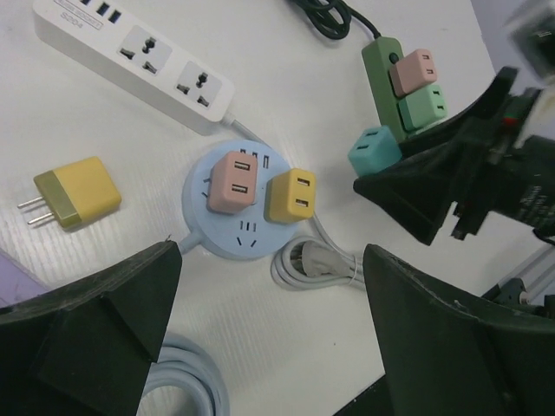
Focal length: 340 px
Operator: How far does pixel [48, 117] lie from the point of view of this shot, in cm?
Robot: 26.0 cm
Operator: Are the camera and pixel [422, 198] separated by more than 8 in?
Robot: Yes
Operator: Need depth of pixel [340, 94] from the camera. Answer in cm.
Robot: 41.9 cm
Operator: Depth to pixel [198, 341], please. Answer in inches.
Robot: 11.3 in
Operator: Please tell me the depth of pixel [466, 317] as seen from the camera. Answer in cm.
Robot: 6.9 cm
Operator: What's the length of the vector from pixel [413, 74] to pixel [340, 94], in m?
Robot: 0.086 m
